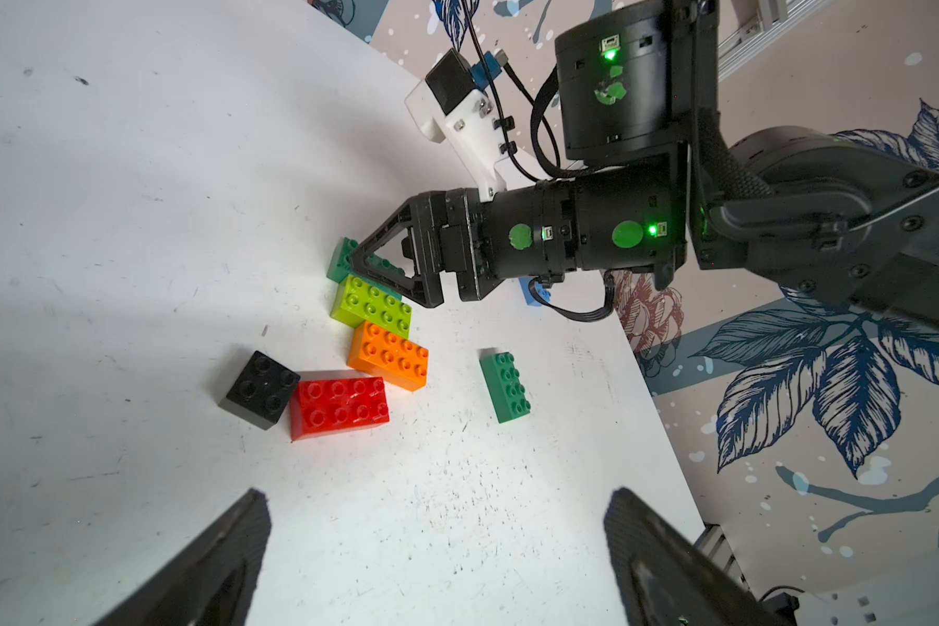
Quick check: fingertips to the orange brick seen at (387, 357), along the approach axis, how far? Around 16.4 cm.
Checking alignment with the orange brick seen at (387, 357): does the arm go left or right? Left.
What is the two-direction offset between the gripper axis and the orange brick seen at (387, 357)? Left 3.7 cm; down 6.8 cm.
